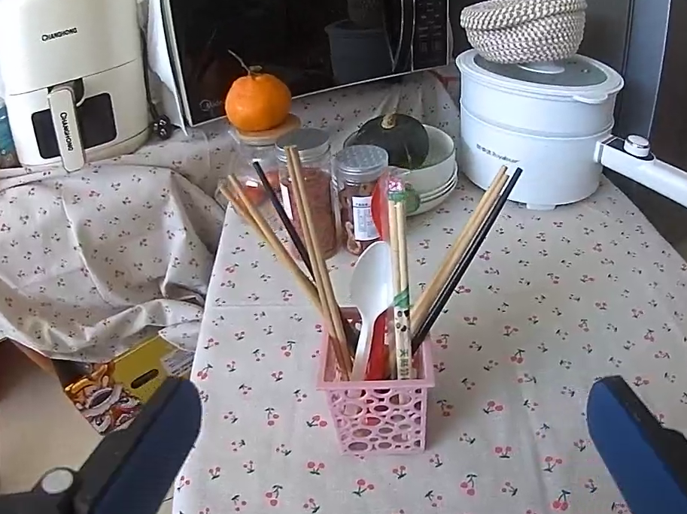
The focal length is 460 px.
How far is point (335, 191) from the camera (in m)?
0.51
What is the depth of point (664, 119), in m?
0.67
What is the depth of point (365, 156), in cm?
50.2
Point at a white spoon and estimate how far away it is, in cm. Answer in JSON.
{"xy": [372, 295], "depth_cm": 32.7}
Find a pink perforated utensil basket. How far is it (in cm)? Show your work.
Location: (376, 417)
Opposite edges: (324, 394), (428, 397)
Size in pixels = sqrt((428 - 324)^2 + (397 - 394)^2) = 104 px
Actual size: about 7.0 cm
Depth = focal length * actual size / size in pixels = 460 * 7.0 / 104 = 31.0 cm
